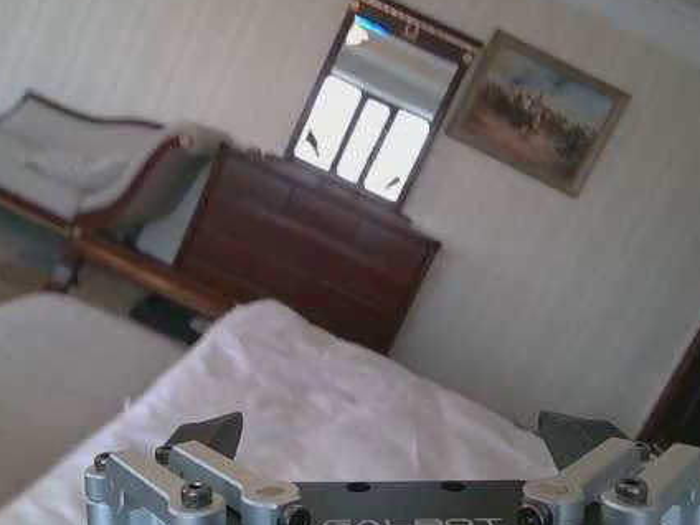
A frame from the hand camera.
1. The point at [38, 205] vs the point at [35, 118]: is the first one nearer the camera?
yep
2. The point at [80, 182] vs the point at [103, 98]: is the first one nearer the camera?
yep
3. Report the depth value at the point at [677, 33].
3.37m
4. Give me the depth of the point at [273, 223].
3.14m
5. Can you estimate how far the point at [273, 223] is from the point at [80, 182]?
0.89m
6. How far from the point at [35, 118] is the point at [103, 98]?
0.36m
